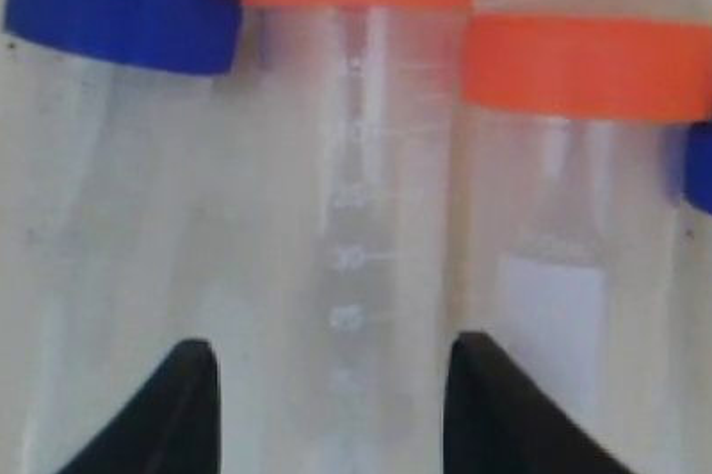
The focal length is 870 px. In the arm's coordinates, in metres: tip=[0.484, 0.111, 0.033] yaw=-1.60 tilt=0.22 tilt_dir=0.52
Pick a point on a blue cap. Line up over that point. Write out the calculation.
Blue cap: pixel (72, 4)
Going straight down, the gripper lands at: (345, 346)
Error right in the picture ≈ -0.036 m
Error up in the picture ≈ 0.053 m
Picture right, in the arm's axes = (cos(yaw), sin(yaw)) = (cos(-1.60), sin(-1.60)) = (-0.029, -1.000)
Picture up, in the arm's axes = (-sin(yaw), cos(yaw)) = (1.000, -0.029)
Move = error right × picture right + error up × picture up = -0.036 × (-0.029, -1.000) + 0.053 × (1.000, -0.029) = (0.054, 0.034) m
New position = tip + move = (0.484, 0.111) + (0.054, 0.034) = (0.538, 0.145) m
Length of the move = √(0.054² + 0.034²) = 0.064 m
Lined up already (within 0.02 m)? 0.064 ≥ 0.02, so no
